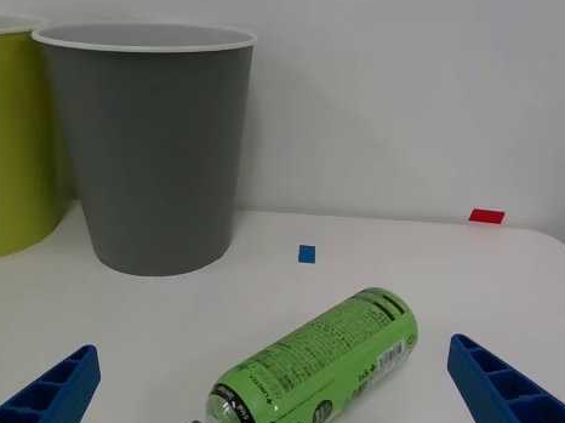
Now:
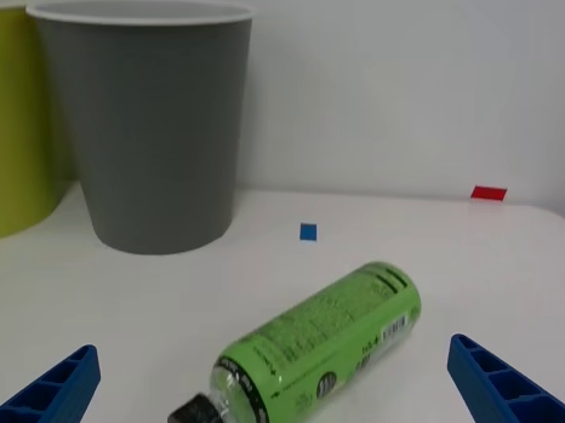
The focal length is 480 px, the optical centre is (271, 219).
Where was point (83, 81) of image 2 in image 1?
[85, 106]
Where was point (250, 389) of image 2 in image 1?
[246, 418]
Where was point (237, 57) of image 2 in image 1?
[237, 83]
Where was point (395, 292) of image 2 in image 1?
[392, 319]
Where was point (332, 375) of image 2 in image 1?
[329, 403]
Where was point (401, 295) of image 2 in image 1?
[398, 322]
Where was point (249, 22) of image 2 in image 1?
[250, 48]
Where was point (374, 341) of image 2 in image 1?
[370, 368]
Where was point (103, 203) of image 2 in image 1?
[103, 224]
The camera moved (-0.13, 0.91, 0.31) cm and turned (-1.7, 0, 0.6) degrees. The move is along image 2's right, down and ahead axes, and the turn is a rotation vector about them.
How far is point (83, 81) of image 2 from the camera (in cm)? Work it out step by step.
Match in image 1: (85, 106)
Lens distortion: small
Without the rotation = (85, 106) rotated by (1.7, 0, -0.6) degrees = (82, 93)
Shift in y = 93 - 81 = 12 px
Pixels from centre = 93 - 219 = -126 px
Depth = (focal length * move down - pixels from centre * move ahead) / shift = (480 * 0.91 - (-126) * 0.31) / 12 = (436.8 - (-39.06)) / 12 = 475.86 / 12 = 39.7 cm
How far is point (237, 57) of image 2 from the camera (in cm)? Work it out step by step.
Match in image 1: (237, 83)
Lens distortion: small
Without the rotation = (237, 83) rotated by (1.7, 0, -0.6) degrees = (235, 68)
Shift in y = 68 - 57 = 11 px
Pixels from centre = 68 - 219 = -151 px
Depth = (focal length * move down - pixels from centre * move ahead) / shift = (480 * 0.91 - (-151) * 0.31) / 11 = (436.8 - (-46.81)) / 11 = 483.61 / 11 = 44.0 cm
